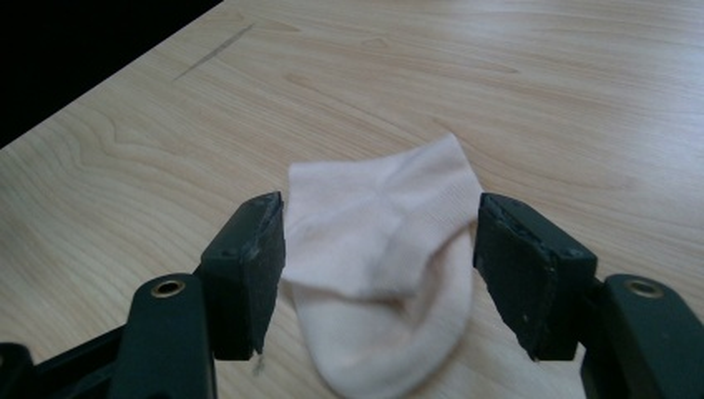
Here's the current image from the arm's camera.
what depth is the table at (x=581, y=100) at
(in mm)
Somewhere near 191 mm.
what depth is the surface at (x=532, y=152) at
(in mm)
Somewhere near 176 mm.
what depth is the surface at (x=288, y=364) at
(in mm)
Somewhere near 138 mm.
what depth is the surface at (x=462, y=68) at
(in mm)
Somewhere near 226 mm.
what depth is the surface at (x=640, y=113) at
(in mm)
Somewhere near 178 mm.
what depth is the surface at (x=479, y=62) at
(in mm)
Somewhere near 226 mm.
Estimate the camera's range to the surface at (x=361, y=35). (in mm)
It's roughly 273 mm from the lens.
